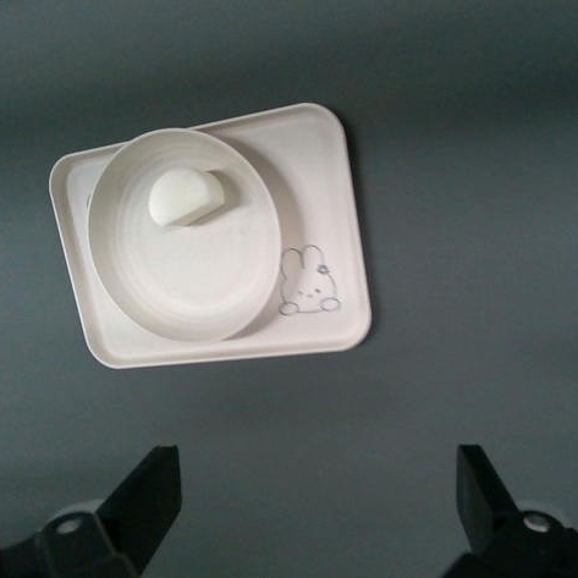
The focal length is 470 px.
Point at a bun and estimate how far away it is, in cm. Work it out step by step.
Pixel: (185, 198)
Opposite edges: (149, 198), (224, 194)
Span in pixels = sqrt((224 - 149)**2 + (198 - 194)**2) = 75 px
Physical span ~ 6.1 cm
Distance = focal length * physical span / span in pixels = 470 * 6.1 / 75 = 38.2 cm
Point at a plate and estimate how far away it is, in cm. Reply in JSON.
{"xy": [210, 274], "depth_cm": 44.6}
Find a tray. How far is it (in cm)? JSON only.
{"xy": [331, 234], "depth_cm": 42.2}
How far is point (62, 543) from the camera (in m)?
0.101
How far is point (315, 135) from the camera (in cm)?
40.8
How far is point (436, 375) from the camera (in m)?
0.431
